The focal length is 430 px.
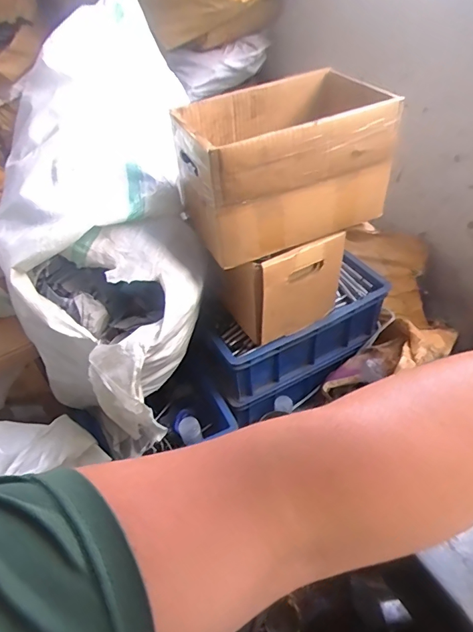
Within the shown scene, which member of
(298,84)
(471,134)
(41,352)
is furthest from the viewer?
(471,134)

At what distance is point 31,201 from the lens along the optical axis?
67.7cm

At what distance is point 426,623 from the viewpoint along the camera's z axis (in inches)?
25.76

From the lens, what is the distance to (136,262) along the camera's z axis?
697 mm

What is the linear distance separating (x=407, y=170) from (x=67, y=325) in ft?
3.19

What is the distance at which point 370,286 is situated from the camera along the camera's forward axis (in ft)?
3.13

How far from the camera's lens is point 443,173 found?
1095mm

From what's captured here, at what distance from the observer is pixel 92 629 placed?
0.18 metres

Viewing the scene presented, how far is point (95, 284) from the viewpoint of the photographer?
770 mm

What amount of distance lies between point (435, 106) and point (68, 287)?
0.93 meters

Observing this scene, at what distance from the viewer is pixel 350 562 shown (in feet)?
0.75

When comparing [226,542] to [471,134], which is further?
[471,134]

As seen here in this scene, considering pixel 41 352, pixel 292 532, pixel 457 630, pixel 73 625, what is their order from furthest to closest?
pixel 41 352 → pixel 457 630 → pixel 292 532 → pixel 73 625

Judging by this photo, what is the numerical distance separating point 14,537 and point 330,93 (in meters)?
0.80

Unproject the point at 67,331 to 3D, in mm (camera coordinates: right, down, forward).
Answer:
(-275, 24, 695)

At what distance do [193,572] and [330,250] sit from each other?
0.64 meters

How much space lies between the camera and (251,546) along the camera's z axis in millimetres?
200

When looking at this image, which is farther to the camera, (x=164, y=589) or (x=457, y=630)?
(x=457, y=630)

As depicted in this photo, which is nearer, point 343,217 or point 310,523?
point 310,523

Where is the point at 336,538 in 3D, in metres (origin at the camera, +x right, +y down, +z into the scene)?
(0.048, 0.107, 0.212)

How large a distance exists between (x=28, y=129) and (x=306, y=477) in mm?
796

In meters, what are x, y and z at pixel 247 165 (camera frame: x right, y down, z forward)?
(0.015, -0.204, 0.585)

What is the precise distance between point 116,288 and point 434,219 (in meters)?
0.88
